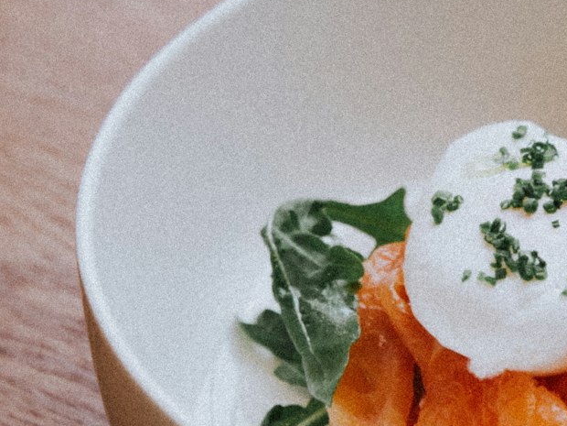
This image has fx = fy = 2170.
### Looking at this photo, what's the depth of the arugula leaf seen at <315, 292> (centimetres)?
47.2 centimetres

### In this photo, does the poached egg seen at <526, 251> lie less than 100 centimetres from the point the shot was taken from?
yes

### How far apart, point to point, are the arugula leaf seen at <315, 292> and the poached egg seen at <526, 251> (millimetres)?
50 millimetres

